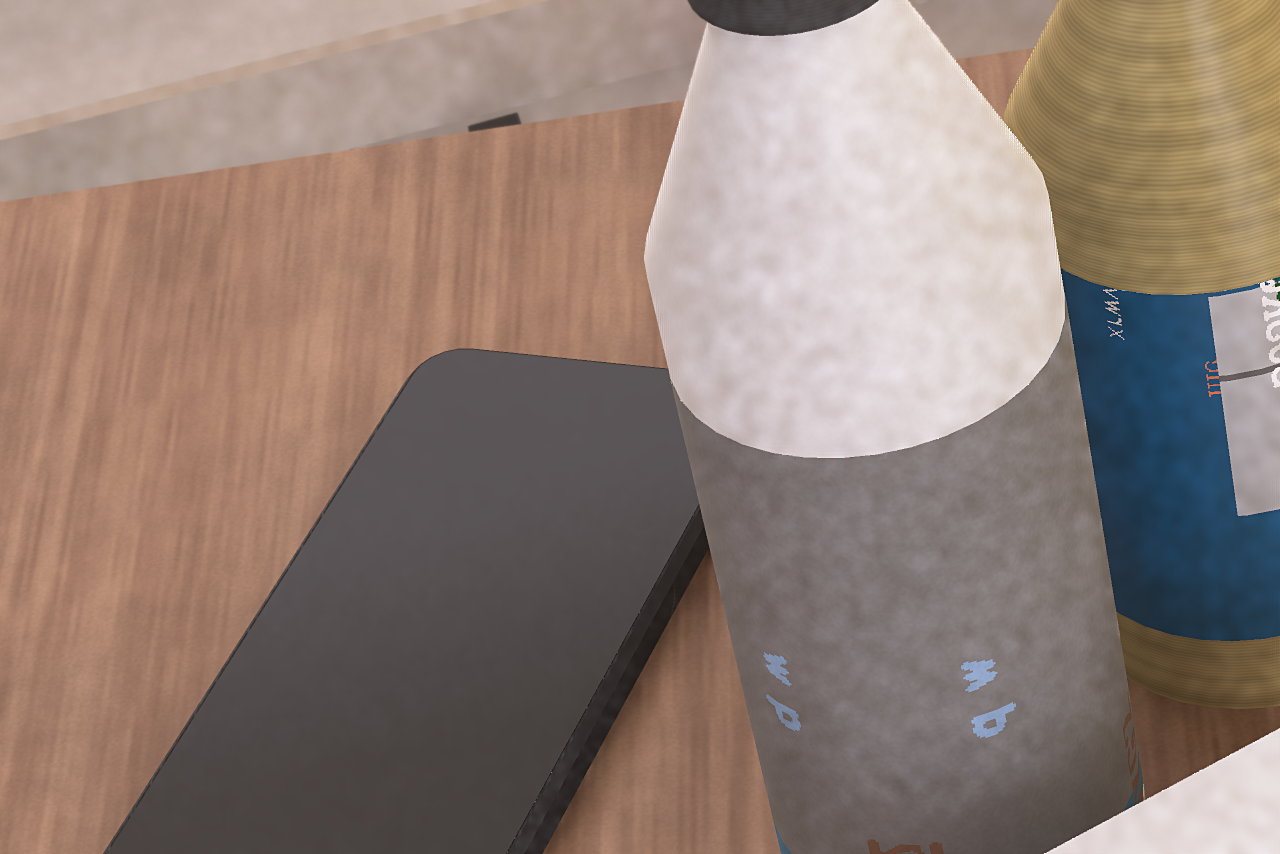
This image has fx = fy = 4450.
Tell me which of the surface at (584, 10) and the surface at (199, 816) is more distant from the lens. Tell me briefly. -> The farther one is the surface at (584, 10).
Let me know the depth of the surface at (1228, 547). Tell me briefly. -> Roughly 69.7 cm.
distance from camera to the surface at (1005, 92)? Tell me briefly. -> The depth is 86.5 cm.
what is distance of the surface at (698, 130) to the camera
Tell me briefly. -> Approximately 60.4 cm.
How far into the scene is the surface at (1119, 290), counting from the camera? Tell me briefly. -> 67.0 cm.
